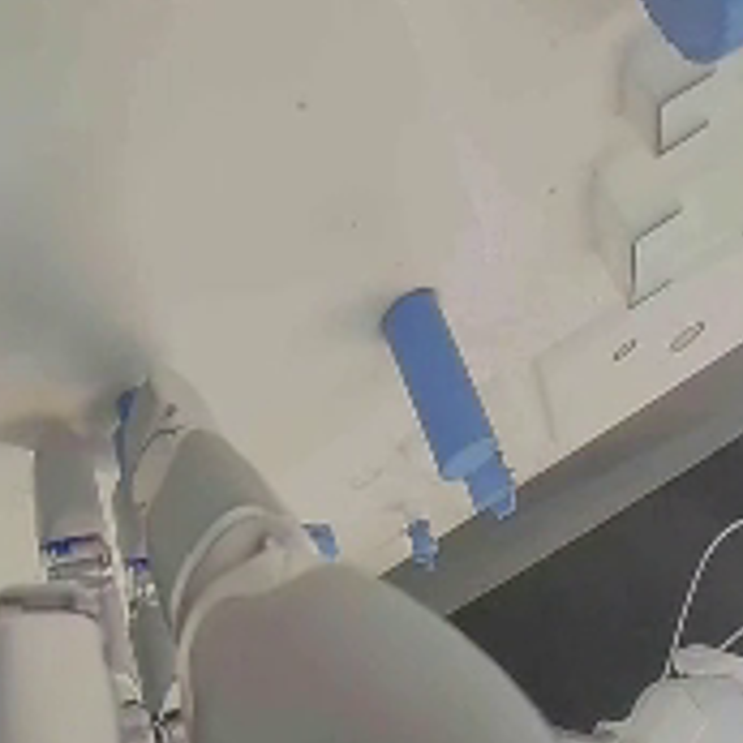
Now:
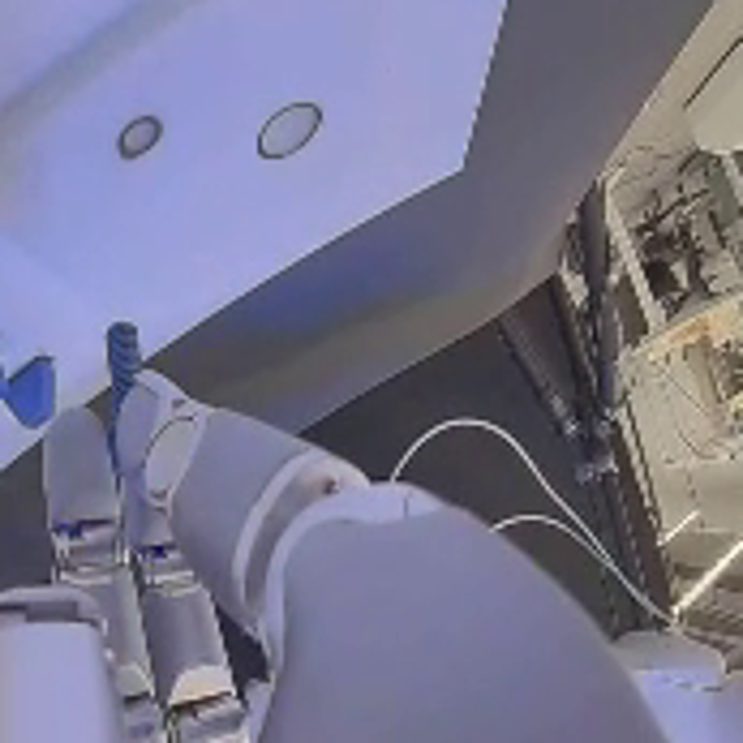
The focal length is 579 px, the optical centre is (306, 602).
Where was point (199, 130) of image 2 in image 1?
[651, 332]
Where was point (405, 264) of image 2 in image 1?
[707, 393]
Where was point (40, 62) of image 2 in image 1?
[610, 302]
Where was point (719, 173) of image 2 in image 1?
out of view
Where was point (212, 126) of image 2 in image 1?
[657, 329]
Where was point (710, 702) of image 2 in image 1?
out of view
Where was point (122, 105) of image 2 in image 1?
[629, 322]
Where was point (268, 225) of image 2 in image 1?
[652, 379]
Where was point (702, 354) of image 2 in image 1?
out of view
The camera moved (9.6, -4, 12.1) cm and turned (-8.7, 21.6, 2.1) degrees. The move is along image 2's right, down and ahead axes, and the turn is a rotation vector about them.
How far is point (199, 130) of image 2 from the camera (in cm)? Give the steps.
Same point in image 1: (651, 332)
Lens distortion: too large to triangulate
Depth by eye ≈ 14.3 cm
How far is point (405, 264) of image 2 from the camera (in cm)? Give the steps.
Same point in image 1: (707, 393)
Lens distortion: too large to triangulate
Depth by eye ≈ 34.7 cm
